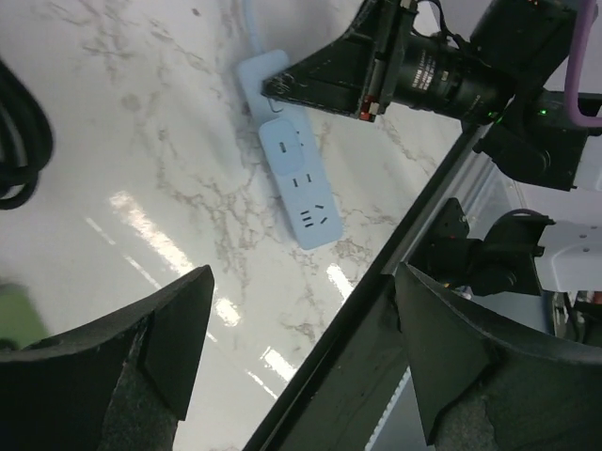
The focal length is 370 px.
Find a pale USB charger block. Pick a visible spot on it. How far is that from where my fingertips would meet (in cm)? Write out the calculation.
Where the fingertips would meet: at (302, 272), depth ≈ 14.9 cm
Pale USB charger block: at (287, 138), depth ≈ 30.8 cm
Ahead = object depth − fingertip depth = 30.8 − 14.9 = 15.9 cm
Right of the fingertips ≈ -1.4 cm
Down from the fingertips ≈ -9.2 cm
Distance = √(ahead² + right² + down²) = √(15.9² + (-1.4)² + (-9.2)²) = 18.4 cm
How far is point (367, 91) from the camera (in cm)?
29.7
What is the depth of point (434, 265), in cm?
48.4
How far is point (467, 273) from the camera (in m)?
0.444
